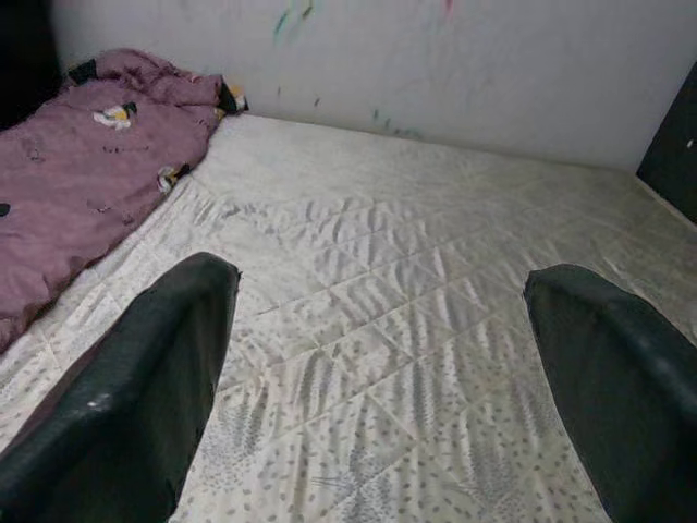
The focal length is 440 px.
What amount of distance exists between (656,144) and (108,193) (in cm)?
142.4

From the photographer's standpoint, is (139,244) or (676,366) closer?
(676,366)

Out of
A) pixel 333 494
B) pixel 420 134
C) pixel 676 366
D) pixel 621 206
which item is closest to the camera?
pixel 676 366

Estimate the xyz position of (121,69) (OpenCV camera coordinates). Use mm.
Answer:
(-633, -520, 1225)

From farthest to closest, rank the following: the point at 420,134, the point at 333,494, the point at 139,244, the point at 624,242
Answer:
the point at 420,134
the point at 624,242
the point at 139,244
the point at 333,494

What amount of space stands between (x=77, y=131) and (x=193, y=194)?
339mm

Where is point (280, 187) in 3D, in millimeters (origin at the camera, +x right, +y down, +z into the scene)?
(-152, -151, 974)

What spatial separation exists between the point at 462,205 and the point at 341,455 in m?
0.695

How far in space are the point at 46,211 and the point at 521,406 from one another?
31.55 inches

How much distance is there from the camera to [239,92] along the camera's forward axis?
1.306 metres

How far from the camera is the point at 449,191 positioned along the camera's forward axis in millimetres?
1083

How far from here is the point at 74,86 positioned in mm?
1223

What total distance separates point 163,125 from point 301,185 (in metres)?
0.387

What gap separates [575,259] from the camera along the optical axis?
2.962 feet

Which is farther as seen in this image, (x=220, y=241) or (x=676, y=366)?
(x=220, y=241)

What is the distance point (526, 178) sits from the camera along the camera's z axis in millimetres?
1218

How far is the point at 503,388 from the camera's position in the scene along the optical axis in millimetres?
594

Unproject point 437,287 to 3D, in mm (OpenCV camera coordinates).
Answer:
(151, 52, 759)

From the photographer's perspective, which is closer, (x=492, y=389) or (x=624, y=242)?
(x=492, y=389)

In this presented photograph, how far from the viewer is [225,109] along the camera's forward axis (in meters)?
1.269

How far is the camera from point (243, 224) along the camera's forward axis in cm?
83.8

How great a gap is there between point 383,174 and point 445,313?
1.648 feet

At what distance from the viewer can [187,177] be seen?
96.0cm
